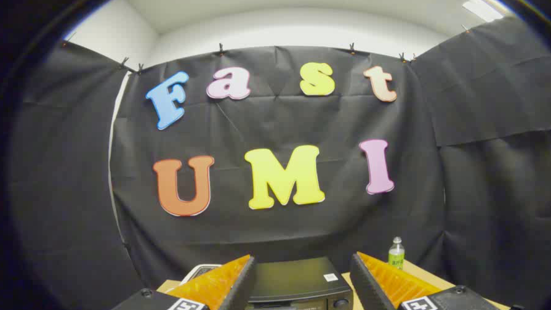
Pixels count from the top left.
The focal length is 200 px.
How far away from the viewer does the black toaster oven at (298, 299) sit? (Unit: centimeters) 31.3 cm
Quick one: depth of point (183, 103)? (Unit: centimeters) 99.9 cm
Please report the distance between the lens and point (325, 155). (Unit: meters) 0.919 m
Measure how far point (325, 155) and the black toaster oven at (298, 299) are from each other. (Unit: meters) 0.722 m
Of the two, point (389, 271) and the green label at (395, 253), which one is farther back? The green label at (395, 253)
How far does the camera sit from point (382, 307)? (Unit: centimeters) 5.7 cm
